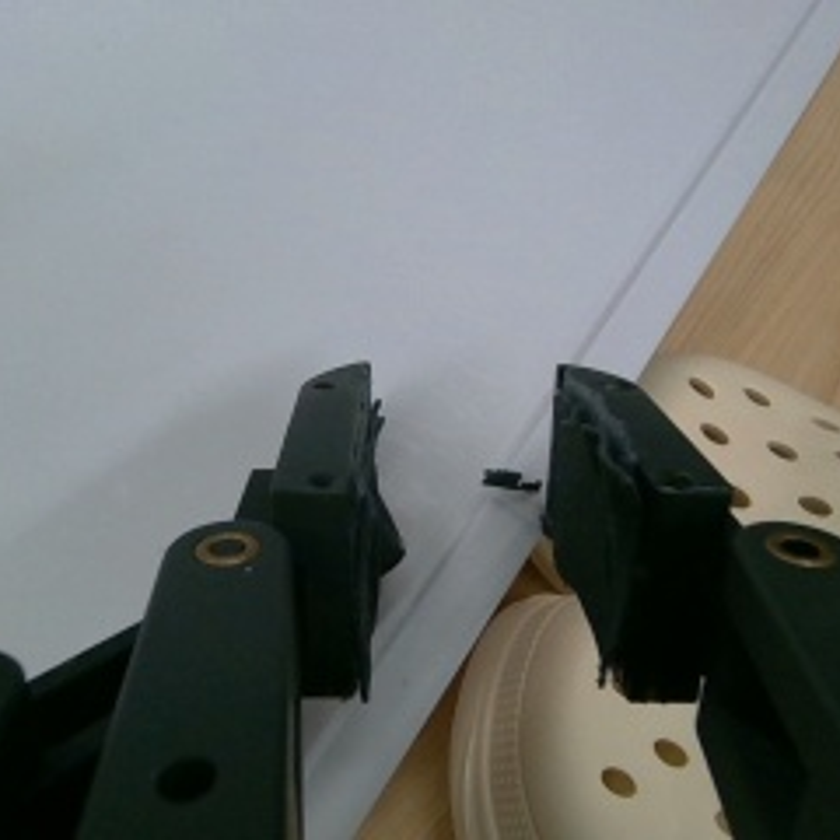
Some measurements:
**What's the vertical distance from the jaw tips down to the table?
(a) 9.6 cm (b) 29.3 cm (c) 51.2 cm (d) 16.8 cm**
d

